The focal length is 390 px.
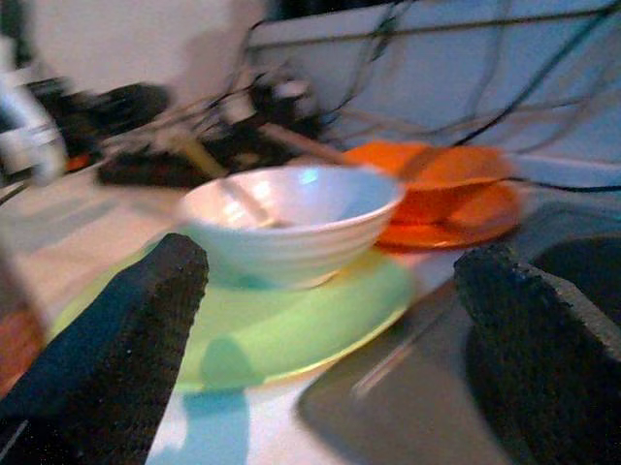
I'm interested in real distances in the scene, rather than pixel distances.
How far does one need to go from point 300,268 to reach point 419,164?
276 mm

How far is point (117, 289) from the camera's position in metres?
0.07

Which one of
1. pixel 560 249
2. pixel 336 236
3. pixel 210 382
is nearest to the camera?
pixel 210 382

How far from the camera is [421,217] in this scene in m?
0.39

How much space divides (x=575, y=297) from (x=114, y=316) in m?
0.08

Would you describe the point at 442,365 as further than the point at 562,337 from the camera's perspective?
Yes

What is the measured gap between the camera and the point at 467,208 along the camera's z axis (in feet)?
1.34

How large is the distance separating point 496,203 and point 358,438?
0.31 metres

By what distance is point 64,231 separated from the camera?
46.7 cm

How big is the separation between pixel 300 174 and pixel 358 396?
0.21 m

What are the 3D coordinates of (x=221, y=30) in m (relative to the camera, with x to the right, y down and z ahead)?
(-0.182, -0.402, 0.794)

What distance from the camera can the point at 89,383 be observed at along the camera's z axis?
0.06 metres

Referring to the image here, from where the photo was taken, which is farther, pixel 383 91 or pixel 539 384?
pixel 383 91

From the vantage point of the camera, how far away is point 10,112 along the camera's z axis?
234 millimetres

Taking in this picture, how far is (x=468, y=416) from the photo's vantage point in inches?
7.62

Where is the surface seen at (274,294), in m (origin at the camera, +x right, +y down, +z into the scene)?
(-0.027, 0.049, 0.285)

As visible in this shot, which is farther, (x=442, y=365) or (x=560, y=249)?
(x=560, y=249)

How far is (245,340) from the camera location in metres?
0.24

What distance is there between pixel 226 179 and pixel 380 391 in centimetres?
22.7

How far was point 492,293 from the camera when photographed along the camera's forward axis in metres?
0.09

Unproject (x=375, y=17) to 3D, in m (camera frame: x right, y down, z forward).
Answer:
(0.097, -0.318, 0.589)

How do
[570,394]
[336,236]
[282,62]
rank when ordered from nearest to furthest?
[570,394] → [336,236] → [282,62]

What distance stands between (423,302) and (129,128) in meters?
0.25
